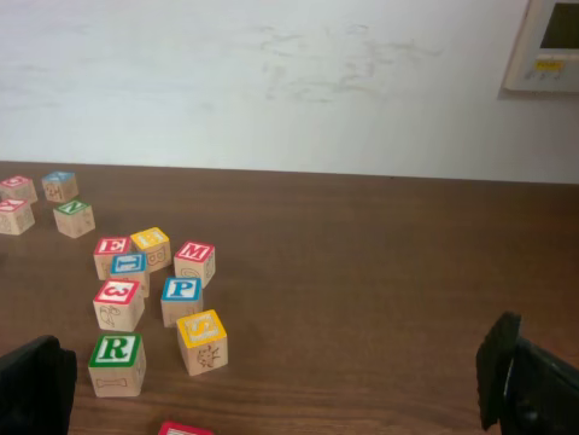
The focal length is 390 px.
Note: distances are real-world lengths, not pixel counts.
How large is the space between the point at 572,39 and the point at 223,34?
1.527 feet

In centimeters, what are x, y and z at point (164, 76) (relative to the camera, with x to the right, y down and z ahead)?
(-18.1, -20.3, 55.1)

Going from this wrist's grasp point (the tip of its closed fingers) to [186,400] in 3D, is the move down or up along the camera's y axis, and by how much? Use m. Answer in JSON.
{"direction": "down", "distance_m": 0.093}

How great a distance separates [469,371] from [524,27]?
46.7 centimetres

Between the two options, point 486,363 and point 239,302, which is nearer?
point 486,363

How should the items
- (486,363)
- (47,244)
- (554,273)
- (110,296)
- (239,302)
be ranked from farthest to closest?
(554,273)
(47,244)
(239,302)
(110,296)
(486,363)

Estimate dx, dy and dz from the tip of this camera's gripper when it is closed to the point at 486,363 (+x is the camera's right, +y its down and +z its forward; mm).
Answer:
(54, -1, 0)

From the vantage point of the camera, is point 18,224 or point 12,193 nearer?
point 18,224

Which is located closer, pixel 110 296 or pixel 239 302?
pixel 110 296

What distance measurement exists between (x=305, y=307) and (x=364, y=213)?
8.21 inches

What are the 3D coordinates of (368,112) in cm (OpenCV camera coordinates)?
(11.6, -15.5, 59.2)

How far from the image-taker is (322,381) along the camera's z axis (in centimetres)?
29.2

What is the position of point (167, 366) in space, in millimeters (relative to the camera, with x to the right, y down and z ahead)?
(-93, 113, 290)

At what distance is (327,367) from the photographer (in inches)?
11.96

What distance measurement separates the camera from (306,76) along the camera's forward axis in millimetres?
562

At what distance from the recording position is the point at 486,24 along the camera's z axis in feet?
1.778

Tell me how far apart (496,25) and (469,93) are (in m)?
0.089

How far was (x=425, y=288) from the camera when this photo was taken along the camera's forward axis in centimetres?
40.0

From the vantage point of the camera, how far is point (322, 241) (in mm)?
462

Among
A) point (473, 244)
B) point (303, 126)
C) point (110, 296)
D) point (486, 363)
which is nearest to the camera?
point (486, 363)

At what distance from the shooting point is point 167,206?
0.508m

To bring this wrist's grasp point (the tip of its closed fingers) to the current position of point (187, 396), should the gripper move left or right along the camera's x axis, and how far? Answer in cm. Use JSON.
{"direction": "left", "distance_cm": 6.3}

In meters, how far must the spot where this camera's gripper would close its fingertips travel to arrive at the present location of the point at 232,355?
0.226

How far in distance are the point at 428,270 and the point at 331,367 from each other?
17.9cm

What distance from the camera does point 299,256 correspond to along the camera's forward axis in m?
0.431

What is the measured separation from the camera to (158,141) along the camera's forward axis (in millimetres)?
598

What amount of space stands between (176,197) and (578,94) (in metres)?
0.592
